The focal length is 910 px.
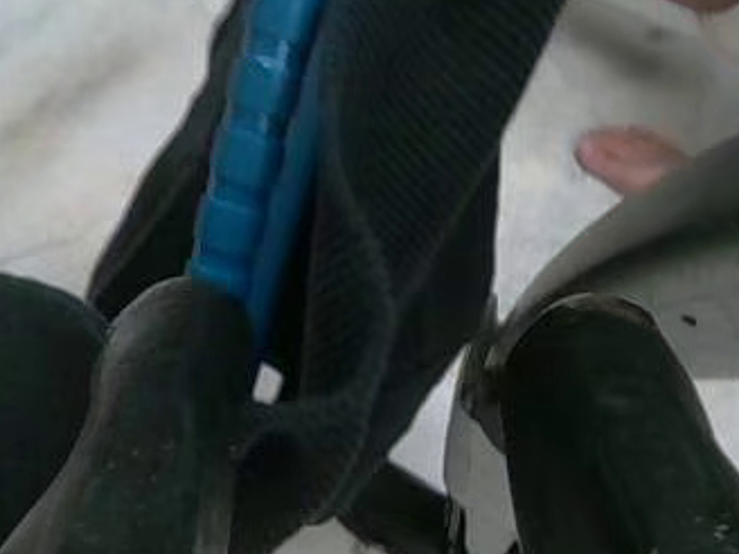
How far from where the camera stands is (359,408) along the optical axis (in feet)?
0.322

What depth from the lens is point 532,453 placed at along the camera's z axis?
89mm

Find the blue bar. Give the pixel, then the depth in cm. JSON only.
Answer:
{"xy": [280, 57], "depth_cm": 10.1}

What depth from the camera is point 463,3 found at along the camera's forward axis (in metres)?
0.094

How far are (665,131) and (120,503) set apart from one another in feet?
3.523

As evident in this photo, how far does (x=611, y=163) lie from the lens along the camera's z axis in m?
0.986

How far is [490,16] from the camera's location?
9.4cm

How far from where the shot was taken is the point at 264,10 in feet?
0.331

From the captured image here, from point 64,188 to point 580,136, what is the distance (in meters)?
0.554

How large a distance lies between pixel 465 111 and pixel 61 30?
89.9cm

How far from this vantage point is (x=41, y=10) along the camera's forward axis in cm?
90.9

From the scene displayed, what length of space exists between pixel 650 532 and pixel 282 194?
0.056 m

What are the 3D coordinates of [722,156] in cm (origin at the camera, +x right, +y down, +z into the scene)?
(12.9, -4.4, 34.4)

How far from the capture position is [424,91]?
0.318ft

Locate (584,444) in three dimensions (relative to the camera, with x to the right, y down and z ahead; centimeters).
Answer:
(1.8, 1.4, 7.7)

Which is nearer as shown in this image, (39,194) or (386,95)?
(386,95)

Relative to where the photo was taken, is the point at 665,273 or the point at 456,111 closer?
the point at 456,111

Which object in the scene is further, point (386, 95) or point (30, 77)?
point (30, 77)
